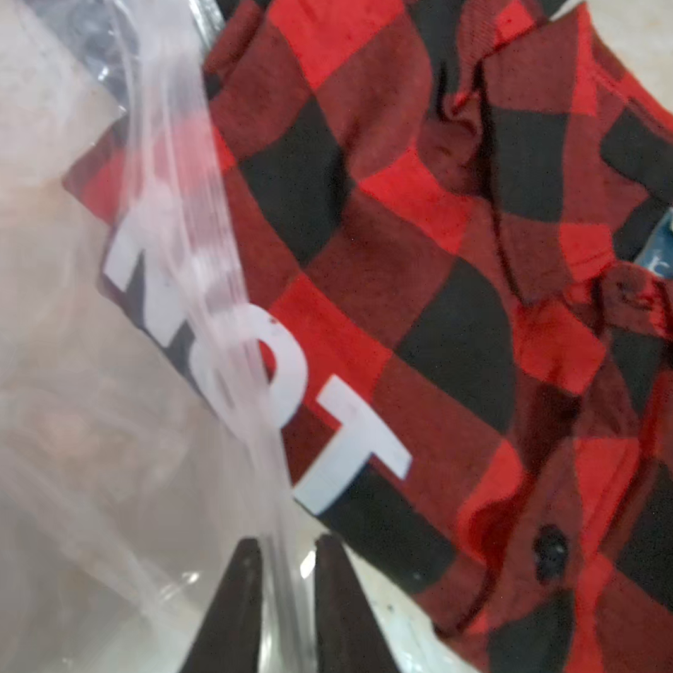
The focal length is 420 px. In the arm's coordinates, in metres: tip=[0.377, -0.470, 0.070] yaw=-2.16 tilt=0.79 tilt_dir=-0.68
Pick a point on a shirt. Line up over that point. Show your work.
Shirt: pixel (579, 439)
Spot straight below the gripper: (270, 524)
Gap right in the image ≈ 0.110 m
Gap up in the image ≈ 0.026 m
Image right, in the arm's axes = (cos(yaw), sin(yaw)) = (cos(-2.16), sin(-2.16)) = (-0.556, -0.831)
Image up, in the arm's axes = (-sin(yaw), cos(yaw)) = (0.831, -0.556)
Move = gap right × image right + gap up × image up = 0.110 × (-0.556, -0.831) + 0.026 × (0.831, -0.556) = (-0.040, -0.106) m
New position = tip + move = (0.377, -0.470) + (-0.040, -0.106) = (0.337, -0.576) m
Distance to move = √((-0.040)² + (-0.106)²) = 0.113 m
Lined up already (within 0.02 m)? 0.113 ≥ 0.02, so no
